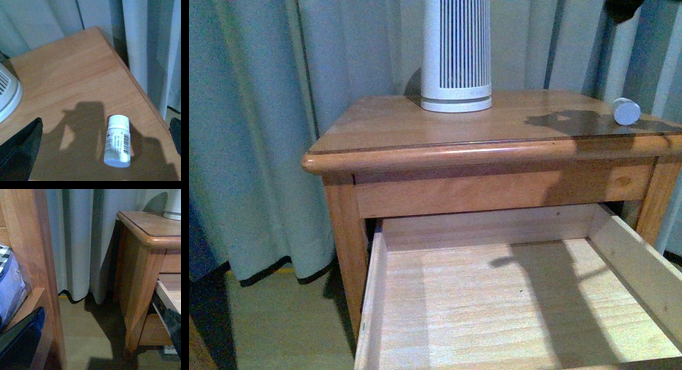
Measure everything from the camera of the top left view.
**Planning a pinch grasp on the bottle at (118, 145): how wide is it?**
0.029 m

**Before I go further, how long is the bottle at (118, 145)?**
0.062 m

